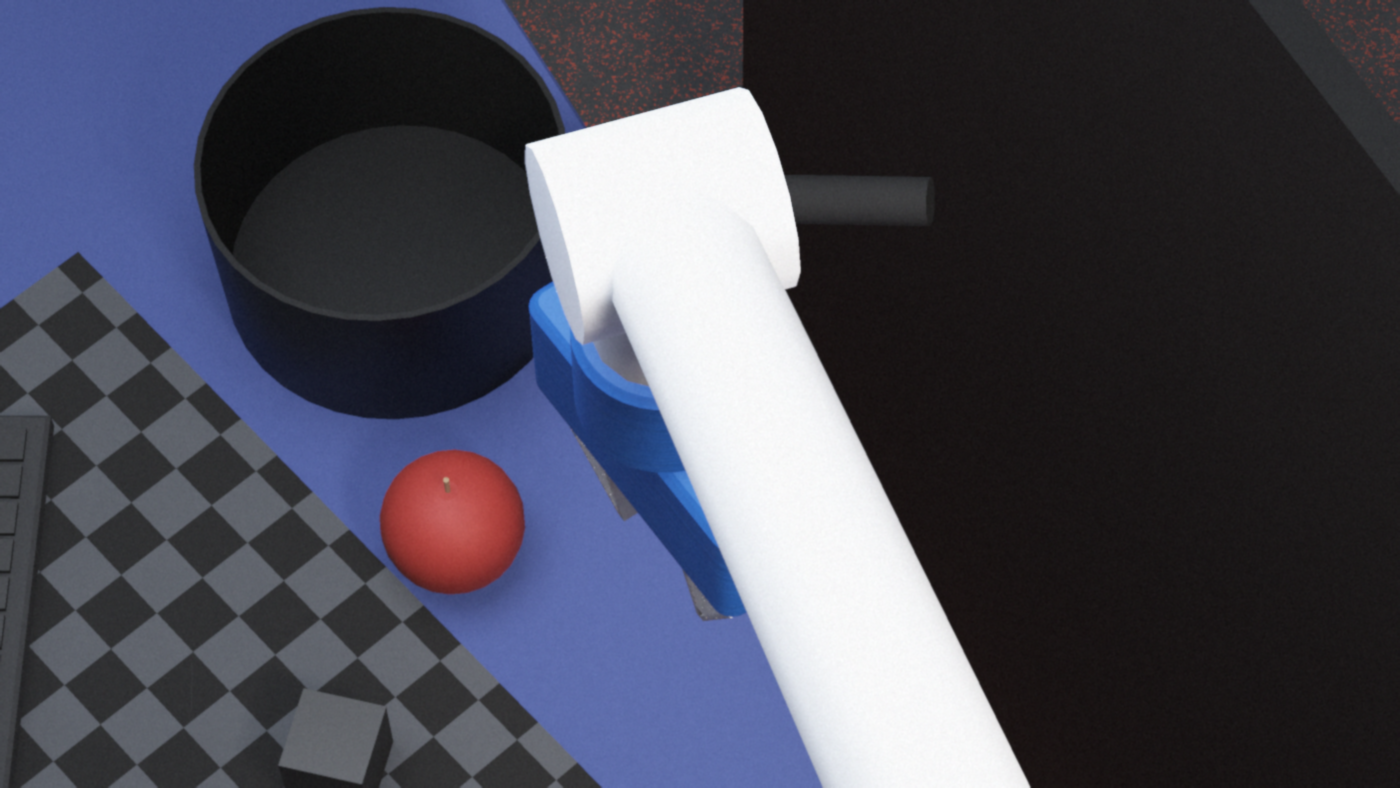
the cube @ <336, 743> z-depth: 151 cm
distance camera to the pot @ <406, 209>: 169 cm
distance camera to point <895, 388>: 232 cm
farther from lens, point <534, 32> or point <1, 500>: Point <534, 32>
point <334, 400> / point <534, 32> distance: 124 cm
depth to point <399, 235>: 168 cm
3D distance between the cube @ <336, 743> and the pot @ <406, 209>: 30 cm
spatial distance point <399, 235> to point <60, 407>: 18 cm
